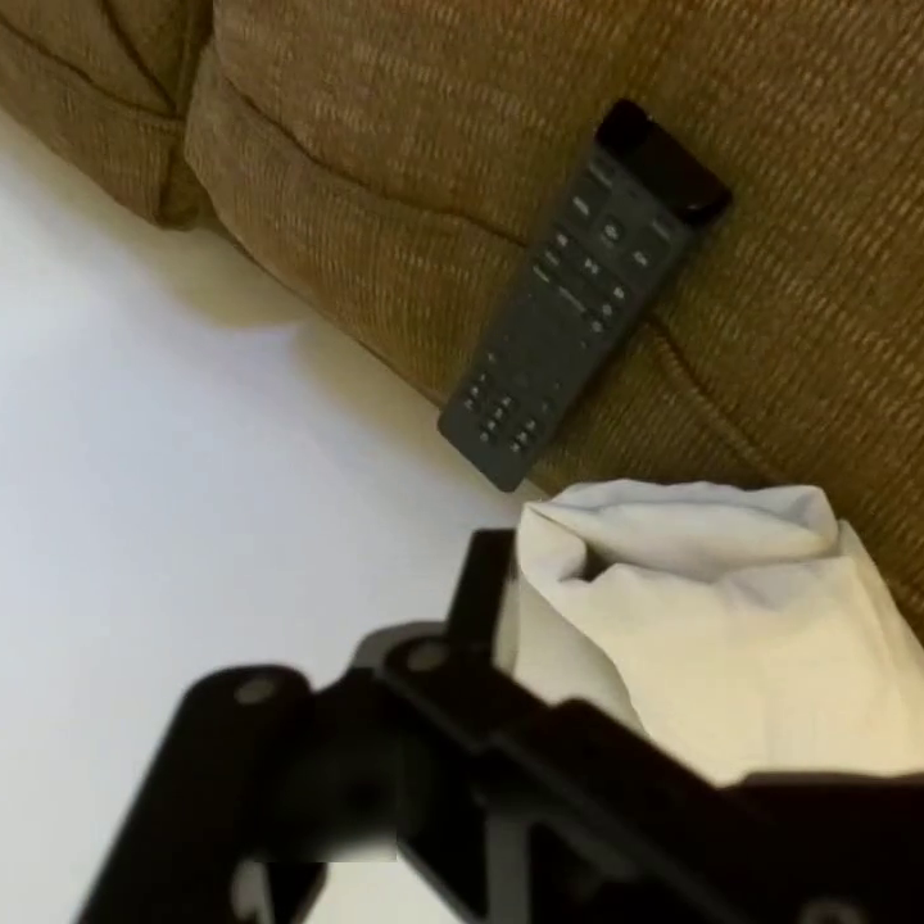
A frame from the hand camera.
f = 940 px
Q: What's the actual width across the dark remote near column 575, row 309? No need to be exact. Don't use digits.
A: Forty-four millimetres
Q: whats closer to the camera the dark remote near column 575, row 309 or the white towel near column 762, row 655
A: The white towel
